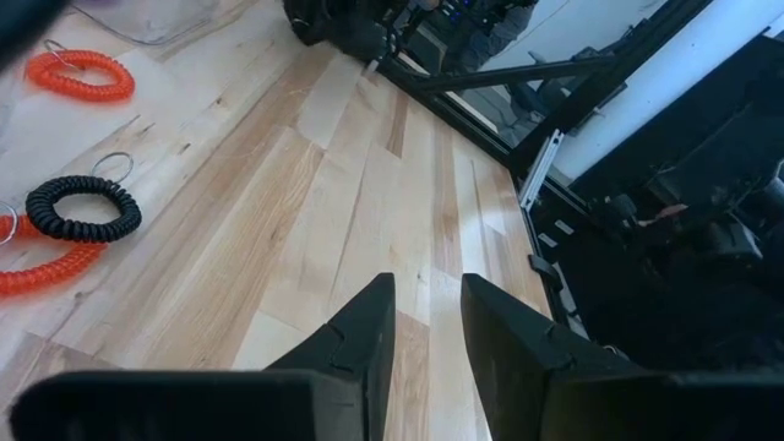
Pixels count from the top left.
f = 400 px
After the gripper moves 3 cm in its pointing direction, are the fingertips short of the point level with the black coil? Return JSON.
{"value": true}
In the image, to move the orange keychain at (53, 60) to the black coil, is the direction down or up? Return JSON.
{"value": "down"}
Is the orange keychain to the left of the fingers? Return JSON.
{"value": true}
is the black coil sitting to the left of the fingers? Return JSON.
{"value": true}
